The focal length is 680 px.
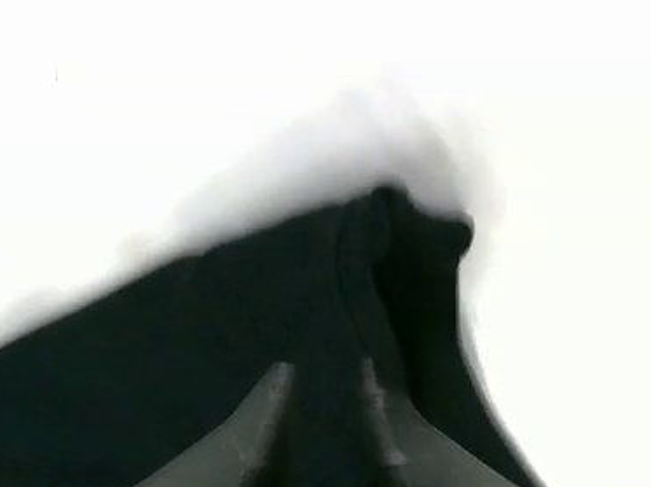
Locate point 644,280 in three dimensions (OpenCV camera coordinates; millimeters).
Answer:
(95, 11, 201)

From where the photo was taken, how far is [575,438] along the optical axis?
0.687 ft

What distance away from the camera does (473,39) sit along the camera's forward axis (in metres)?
0.21

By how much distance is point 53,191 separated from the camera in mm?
243

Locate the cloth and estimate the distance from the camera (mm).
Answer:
(355, 302), 204 mm

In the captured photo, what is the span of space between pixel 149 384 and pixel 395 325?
8.9 cm

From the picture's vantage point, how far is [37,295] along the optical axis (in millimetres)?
249

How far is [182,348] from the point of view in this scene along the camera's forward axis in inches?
8.91

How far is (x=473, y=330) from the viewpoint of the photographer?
0.701ft

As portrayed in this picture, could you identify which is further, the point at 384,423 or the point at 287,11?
the point at 287,11

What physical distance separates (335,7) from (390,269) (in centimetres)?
8.3

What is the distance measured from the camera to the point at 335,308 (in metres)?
0.21

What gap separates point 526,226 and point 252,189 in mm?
88

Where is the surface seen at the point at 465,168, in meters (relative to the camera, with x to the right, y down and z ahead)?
(0.043, -0.023, 0.210)

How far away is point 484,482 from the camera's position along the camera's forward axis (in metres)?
0.08

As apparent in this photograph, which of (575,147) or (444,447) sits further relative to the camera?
(575,147)

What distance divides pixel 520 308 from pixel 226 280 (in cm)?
9.3

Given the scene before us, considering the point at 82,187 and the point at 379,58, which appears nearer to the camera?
the point at 379,58
